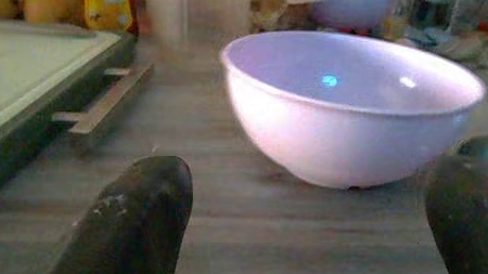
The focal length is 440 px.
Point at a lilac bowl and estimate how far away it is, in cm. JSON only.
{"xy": [348, 109], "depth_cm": 18.9}
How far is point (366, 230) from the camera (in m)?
0.237
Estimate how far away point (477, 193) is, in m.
0.080
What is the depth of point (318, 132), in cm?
20.3
